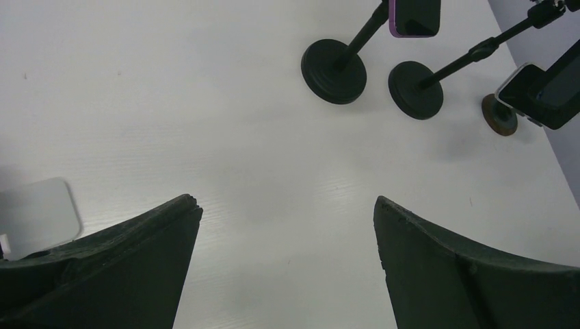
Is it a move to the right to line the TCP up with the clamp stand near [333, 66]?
Yes
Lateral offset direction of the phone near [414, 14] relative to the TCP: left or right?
Right
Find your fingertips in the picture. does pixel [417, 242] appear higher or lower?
Lower
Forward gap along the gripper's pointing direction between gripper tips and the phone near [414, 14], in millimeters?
229mm
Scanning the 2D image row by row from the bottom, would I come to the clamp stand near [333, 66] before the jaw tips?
No
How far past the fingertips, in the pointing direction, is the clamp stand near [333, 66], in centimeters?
33.2cm
